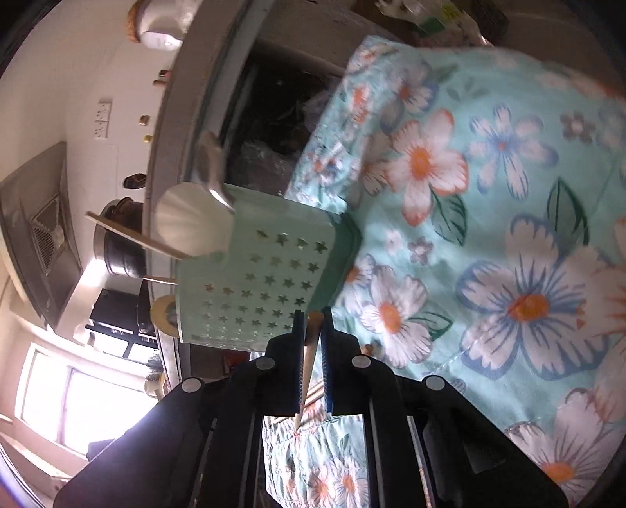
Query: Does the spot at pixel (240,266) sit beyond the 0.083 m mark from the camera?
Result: Yes
